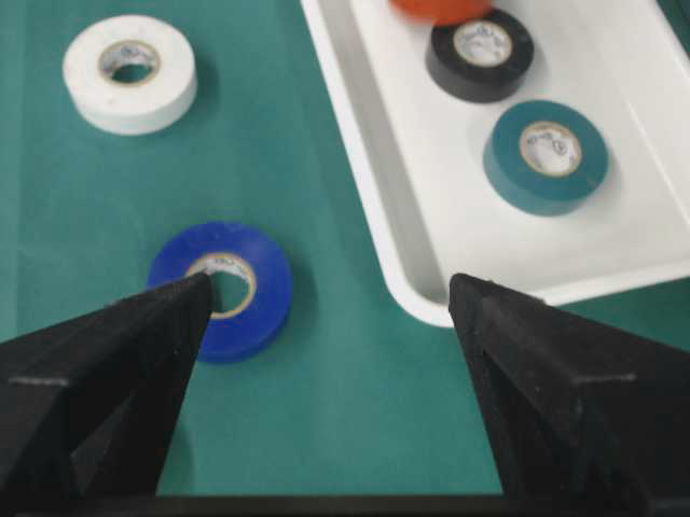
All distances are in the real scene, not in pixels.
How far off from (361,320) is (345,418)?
54mm

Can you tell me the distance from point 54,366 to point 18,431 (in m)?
0.016

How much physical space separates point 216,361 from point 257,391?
0.085ft

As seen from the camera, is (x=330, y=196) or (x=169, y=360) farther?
(x=330, y=196)

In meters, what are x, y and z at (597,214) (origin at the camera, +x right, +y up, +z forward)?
(0.154, 0.032, 0.418)

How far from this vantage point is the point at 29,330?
36.1 centimetres

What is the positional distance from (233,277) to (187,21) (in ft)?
0.611

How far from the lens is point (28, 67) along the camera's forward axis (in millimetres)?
429

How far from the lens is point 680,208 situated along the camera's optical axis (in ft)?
1.393

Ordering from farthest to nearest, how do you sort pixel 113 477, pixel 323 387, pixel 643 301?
1. pixel 643 301
2. pixel 323 387
3. pixel 113 477

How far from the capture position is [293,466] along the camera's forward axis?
0.344 meters

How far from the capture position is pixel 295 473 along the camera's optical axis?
34.3 centimetres

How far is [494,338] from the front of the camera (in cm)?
12.3

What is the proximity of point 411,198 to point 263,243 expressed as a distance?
95mm

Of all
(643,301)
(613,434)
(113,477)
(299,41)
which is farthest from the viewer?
(299,41)

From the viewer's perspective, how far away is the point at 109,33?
42.4 cm

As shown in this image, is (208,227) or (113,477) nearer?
(113,477)

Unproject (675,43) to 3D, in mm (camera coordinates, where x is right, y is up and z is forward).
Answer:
(206, 139, 431)

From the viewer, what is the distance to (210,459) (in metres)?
0.342

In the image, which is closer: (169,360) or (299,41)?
(169,360)

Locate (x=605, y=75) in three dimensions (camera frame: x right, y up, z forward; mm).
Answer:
(176, 128, 464)

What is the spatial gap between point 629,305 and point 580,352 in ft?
1.069

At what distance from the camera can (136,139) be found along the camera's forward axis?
16.32 inches
